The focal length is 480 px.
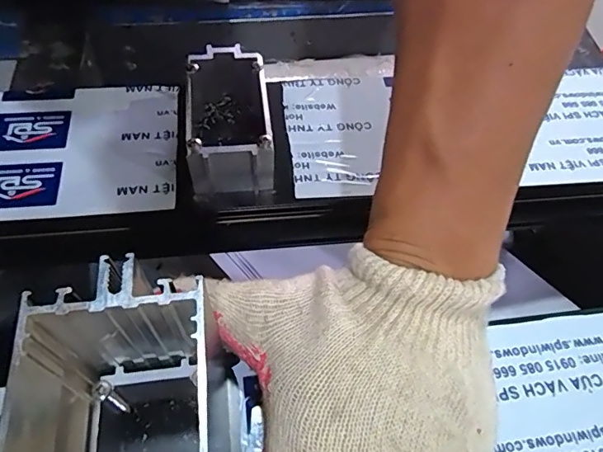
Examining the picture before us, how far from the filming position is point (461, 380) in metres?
0.189

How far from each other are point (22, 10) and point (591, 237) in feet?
1.677

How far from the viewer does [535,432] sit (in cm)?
21.6

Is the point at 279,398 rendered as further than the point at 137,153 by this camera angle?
No

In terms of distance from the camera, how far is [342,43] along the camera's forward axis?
0.502 metres

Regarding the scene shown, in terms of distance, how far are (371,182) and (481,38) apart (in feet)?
0.391

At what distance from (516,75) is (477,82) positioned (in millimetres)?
14

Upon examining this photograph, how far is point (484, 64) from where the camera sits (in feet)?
0.583

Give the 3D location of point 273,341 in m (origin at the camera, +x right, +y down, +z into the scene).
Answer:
(-0.011, 0.045, 0.190)

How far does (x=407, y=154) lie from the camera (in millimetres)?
194

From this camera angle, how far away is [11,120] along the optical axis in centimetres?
29.2

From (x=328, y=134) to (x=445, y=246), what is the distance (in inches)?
5.15

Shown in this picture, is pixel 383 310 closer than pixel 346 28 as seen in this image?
Yes

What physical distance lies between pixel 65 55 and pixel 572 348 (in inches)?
16.61

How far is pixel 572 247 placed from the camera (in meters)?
0.374

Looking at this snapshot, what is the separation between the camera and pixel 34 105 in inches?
11.82

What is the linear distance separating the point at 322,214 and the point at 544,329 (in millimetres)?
132

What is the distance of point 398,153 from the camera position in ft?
0.646

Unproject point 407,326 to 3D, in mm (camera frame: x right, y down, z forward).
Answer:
(41, 39, 188)

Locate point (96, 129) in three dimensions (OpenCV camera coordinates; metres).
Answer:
(-0.124, -0.058, 0.293)

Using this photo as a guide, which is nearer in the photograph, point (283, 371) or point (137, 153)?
point (283, 371)

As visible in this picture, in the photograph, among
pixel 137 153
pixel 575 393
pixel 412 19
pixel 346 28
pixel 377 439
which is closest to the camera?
pixel 377 439

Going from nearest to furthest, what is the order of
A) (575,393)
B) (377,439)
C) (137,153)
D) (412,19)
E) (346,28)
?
1. (377,439)
2. (412,19)
3. (575,393)
4. (137,153)
5. (346,28)
